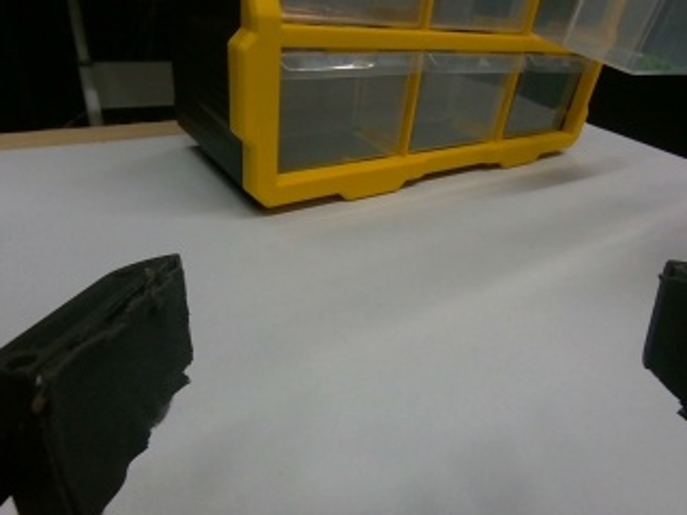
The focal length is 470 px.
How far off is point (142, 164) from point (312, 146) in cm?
14.0

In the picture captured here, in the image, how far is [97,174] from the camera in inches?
13.67

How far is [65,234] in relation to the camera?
277mm

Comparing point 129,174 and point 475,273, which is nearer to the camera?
point 475,273

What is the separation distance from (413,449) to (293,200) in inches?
7.68

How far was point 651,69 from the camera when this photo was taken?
338 mm

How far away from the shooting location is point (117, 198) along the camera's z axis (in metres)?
0.320

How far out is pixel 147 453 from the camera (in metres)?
0.169

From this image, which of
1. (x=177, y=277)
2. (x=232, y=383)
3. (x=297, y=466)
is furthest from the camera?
(x=232, y=383)

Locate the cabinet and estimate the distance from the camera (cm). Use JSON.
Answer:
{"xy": [391, 97], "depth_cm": 34.5}

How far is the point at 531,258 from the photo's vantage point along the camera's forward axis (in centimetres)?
31.3

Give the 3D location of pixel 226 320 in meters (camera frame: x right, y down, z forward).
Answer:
(-0.056, 0.031, 0.231)

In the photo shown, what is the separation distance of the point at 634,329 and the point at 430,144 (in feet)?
0.711

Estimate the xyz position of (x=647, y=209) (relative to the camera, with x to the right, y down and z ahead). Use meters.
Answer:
(0.279, -0.044, 0.409)

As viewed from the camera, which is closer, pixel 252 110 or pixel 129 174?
pixel 252 110

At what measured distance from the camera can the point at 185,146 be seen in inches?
16.13

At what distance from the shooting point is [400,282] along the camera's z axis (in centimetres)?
27.4

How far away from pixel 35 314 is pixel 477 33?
0.349 meters
